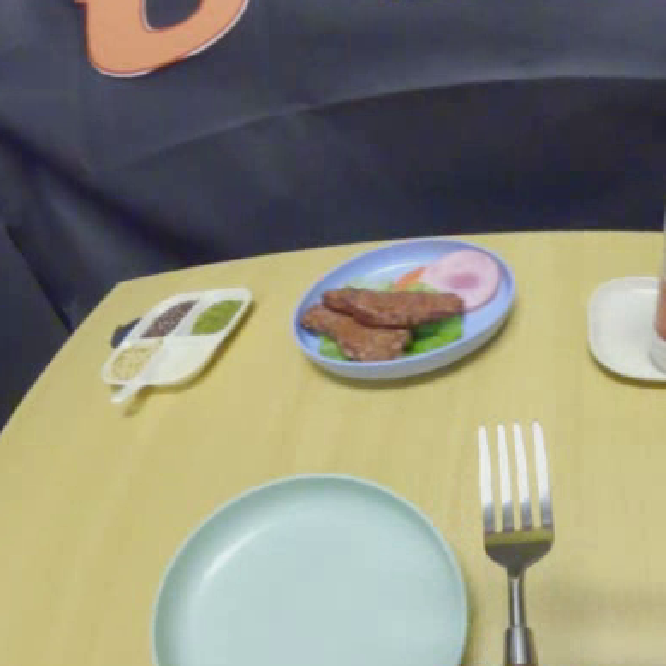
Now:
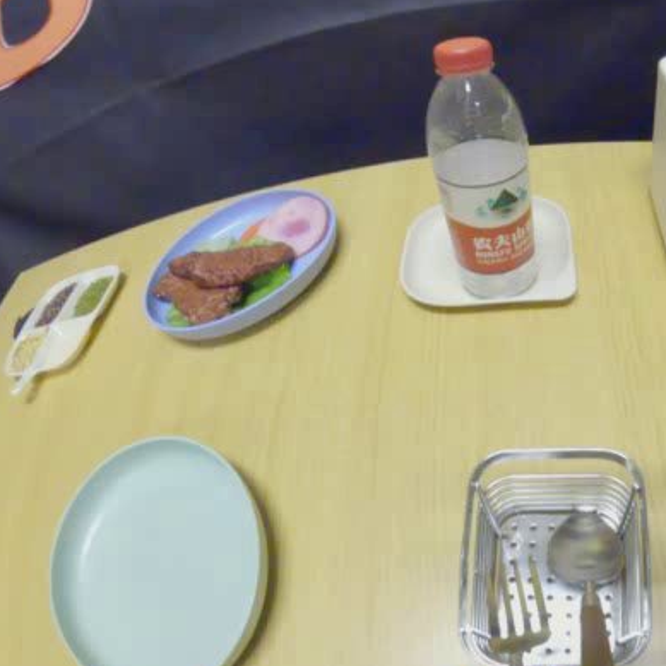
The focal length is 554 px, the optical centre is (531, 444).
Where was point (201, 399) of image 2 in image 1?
[362, 441]
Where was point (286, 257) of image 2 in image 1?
[459, 308]
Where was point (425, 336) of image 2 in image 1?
[617, 406]
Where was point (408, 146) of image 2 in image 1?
[569, 218]
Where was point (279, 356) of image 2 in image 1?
[458, 408]
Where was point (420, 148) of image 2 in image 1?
[569, 222]
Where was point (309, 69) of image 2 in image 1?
[472, 123]
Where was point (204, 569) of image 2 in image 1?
[368, 624]
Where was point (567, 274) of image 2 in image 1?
out of view
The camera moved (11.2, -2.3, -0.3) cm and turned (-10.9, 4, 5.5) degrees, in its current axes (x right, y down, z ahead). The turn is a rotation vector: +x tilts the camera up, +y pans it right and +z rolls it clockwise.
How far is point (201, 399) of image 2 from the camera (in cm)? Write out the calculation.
Same point in image 1: (362, 441)
Lens distortion: too large to triangulate
Depth ≈ 39.7 cm
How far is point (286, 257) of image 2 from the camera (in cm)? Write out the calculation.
Same point in image 1: (459, 308)
Lens distortion: too large to triangulate
Depth ≈ 44.8 cm
